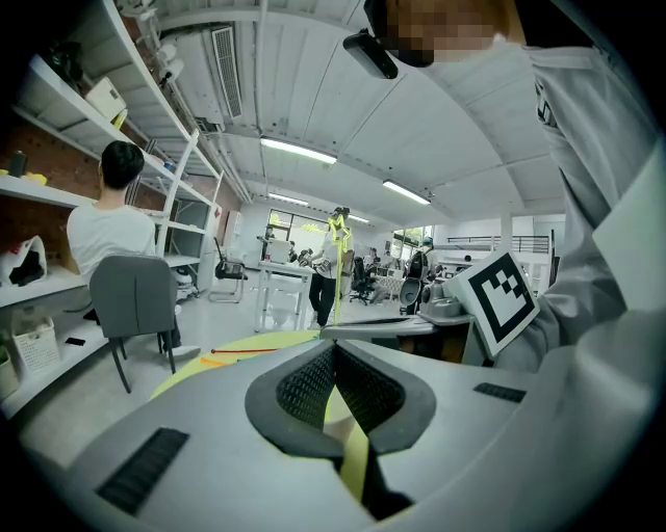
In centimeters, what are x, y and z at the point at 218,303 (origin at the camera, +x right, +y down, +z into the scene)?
(-188.9, 65.6, 220.9)

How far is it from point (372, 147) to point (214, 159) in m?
3.153

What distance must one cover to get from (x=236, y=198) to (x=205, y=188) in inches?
136.67

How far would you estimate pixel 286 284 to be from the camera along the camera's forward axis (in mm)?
2025

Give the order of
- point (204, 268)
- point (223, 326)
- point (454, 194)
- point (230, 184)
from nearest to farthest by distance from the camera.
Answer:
1. point (223, 326)
2. point (204, 268)
3. point (454, 194)
4. point (230, 184)

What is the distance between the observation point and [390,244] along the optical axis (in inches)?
205.10

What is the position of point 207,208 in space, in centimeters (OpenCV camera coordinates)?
(-203.7, -90.8, 208.0)

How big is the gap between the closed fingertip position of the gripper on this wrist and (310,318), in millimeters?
2510

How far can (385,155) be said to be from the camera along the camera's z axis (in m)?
2.498

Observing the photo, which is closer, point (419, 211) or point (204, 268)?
point (204, 268)

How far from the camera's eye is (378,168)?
298.4 cm

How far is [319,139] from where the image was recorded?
2.389m

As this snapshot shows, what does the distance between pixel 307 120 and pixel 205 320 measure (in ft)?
10.642

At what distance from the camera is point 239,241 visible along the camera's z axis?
16.353 ft

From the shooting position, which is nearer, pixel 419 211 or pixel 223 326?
pixel 223 326

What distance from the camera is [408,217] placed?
5014mm

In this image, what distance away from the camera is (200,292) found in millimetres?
2376

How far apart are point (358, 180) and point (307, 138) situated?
166.8 centimetres

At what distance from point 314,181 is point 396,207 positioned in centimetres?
269.5

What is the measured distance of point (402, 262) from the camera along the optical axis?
5003 millimetres

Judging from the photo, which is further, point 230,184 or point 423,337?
point 230,184

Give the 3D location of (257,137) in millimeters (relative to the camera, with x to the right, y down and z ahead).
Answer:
(-1335, -2240, 2177)

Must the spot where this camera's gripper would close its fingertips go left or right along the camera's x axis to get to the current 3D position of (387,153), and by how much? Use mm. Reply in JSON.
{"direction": "right", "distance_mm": 978}

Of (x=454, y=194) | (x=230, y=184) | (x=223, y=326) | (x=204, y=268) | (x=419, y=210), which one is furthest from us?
(x=419, y=210)

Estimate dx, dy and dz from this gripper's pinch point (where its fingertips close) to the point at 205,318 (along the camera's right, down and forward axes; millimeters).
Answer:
(-1687, 665, 1568)

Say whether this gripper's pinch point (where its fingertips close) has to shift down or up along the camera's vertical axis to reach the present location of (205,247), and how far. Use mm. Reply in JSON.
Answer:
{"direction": "up", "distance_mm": 330}

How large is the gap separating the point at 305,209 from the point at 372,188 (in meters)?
2.242
